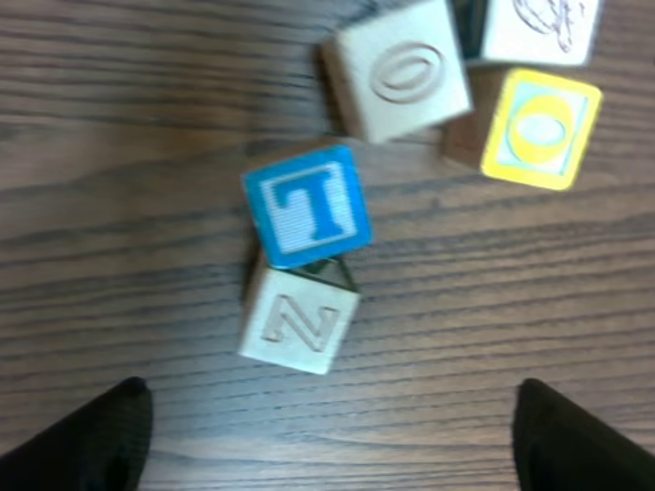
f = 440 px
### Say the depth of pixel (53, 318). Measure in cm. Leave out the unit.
15.4

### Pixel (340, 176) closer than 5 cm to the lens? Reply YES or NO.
NO

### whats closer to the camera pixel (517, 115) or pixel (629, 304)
pixel (517, 115)

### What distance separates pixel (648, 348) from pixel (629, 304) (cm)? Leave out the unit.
2.7

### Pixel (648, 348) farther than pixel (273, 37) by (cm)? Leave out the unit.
6.0

